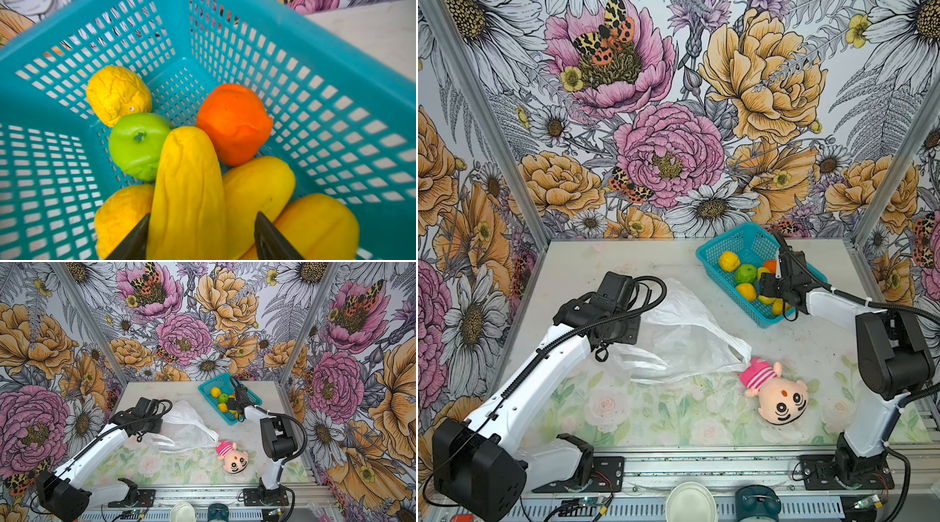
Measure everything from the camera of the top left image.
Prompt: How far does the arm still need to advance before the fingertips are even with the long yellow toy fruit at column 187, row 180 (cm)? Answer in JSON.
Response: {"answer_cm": 0.8}

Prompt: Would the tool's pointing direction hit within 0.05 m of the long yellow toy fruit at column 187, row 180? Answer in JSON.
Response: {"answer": true}

